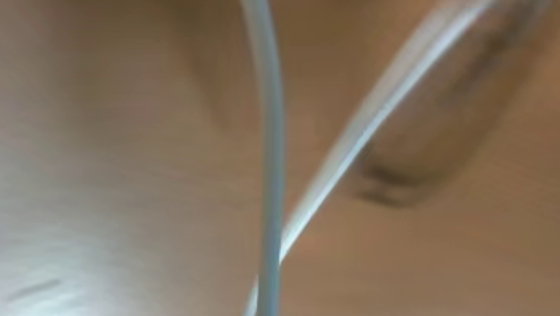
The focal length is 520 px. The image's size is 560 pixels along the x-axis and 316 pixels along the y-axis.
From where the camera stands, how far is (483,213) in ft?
0.86

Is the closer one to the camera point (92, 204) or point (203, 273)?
point (92, 204)

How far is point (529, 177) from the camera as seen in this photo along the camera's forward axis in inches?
10.53

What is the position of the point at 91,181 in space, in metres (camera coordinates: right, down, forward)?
(-0.068, 0.009, 0.182)

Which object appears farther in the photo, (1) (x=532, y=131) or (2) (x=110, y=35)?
(1) (x=532, y=131)

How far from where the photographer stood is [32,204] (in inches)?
6.95

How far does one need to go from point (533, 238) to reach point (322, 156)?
0.469 ft

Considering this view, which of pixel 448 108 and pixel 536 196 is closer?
pixel 448 108

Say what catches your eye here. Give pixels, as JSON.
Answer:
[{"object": "white cable", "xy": [273, 148]}]

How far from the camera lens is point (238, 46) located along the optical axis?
0.19 metres

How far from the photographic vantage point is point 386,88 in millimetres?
222

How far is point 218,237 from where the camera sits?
0.21 meters

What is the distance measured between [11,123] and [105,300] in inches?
2.93

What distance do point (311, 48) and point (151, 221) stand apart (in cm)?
9.1

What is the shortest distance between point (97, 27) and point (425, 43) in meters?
0.13

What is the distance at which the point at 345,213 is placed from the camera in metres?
0.23

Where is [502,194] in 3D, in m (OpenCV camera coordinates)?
(0.112, 0.019, 0.263)

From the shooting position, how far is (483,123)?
247mm
